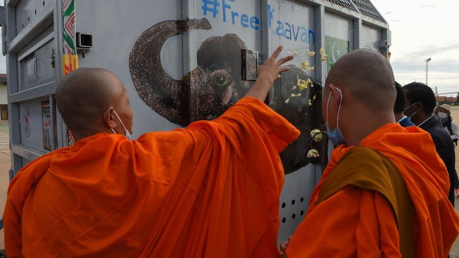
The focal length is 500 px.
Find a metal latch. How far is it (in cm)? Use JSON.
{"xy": [249, 64], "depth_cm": 212.6}
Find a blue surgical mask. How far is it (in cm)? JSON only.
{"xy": [336, 131], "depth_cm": 134.3}
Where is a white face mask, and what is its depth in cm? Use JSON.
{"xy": [127, 131], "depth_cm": 141.8}
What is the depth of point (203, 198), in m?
1.42
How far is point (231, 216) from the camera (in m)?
1.46
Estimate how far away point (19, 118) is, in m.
2.46
